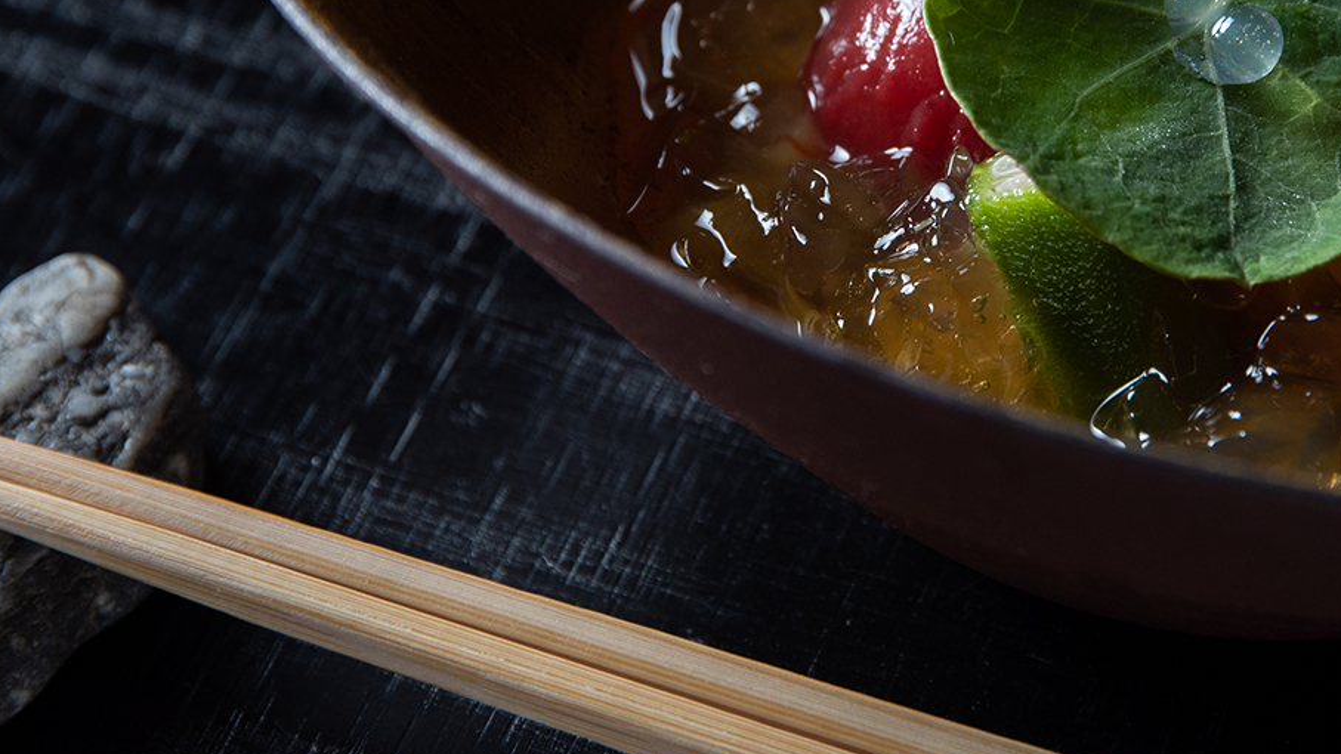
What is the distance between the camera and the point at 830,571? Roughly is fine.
0.22 meters
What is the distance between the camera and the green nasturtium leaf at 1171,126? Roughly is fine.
0.18 meters
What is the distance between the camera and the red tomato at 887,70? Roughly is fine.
0.21 meters
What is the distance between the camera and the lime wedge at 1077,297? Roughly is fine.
0.19 meters
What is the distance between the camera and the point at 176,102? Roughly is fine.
0.25 meters
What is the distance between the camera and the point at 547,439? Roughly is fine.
0.23 meters
